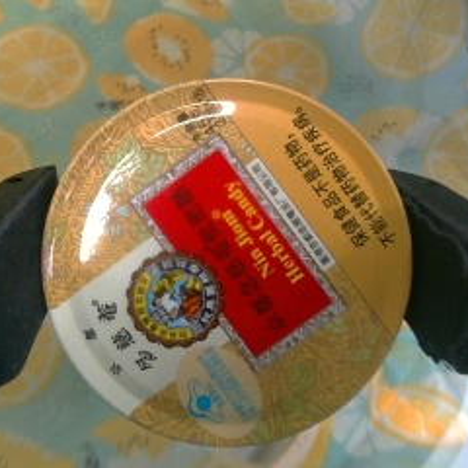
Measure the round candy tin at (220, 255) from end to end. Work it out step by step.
Real size ≈ 6.4 cm
Endpoints: (97, 132), (356, 391)
Apparent size = √((356 − 97)² + (391 − 132)²) = 366 px
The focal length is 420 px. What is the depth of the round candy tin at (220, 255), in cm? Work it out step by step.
Distance from the camera = focal length × real size ÷ apparent size = 420 × 6.4 ÷ 366 = 7.3 cm
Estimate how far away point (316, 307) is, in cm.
7.3
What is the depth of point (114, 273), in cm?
7.4
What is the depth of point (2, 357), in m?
0.072
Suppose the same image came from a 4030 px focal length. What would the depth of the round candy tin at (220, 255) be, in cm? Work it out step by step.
Distance from the camera = focal length × real size ÷ apparent size = 4030 × 6.4 ÷ 366 = 70.5 cm
